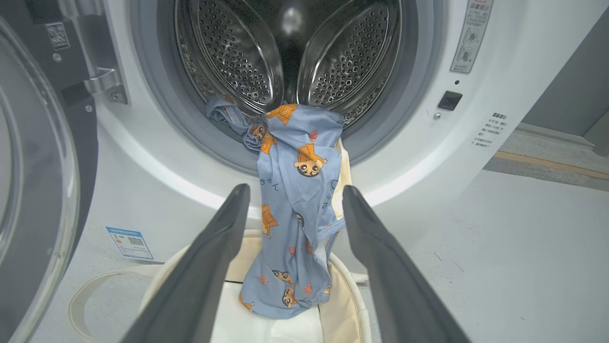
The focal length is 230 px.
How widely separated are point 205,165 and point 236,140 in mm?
64

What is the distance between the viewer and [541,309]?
62.1 cm

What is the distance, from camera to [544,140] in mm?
1222

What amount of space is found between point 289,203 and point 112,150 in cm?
26.0

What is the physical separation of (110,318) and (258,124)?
0.496 metres

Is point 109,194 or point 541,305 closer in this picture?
point 109,194

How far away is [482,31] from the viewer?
23.8 centimetres

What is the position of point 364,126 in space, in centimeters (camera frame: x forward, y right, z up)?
(34.8, 9.1, 5.9)

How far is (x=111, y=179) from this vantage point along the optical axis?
0.358 m

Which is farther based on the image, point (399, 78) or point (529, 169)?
point (529, 169)

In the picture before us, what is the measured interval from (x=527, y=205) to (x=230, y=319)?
1.248 m

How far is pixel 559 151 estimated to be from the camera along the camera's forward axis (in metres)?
1.186

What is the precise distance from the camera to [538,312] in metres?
0.614

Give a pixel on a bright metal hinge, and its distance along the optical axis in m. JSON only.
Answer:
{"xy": [102, 79], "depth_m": 0.250}

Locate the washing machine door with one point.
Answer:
(28,191)

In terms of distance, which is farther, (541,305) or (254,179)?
(541,305)

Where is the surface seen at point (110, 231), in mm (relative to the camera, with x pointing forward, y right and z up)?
(452, -379, -131)

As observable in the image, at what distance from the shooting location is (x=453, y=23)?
0.234 metres

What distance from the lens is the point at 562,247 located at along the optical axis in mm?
821
